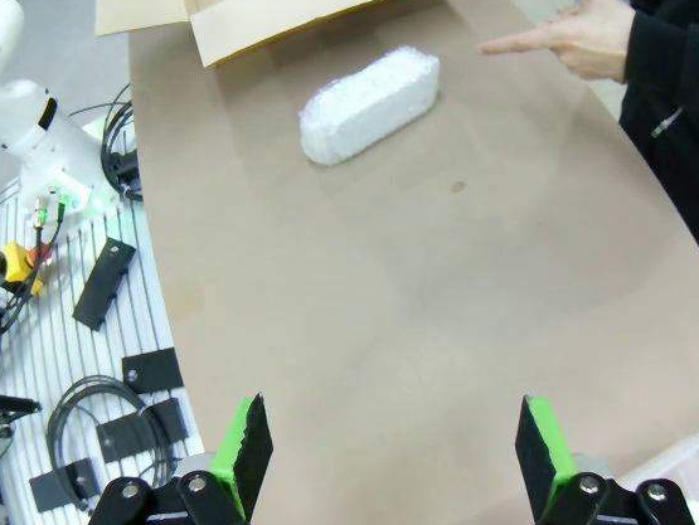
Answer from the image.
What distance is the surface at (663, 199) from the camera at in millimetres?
452 mm
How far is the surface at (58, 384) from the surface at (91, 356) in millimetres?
87 mm
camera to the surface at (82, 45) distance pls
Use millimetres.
2103 mm
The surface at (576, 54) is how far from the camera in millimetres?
358 mm
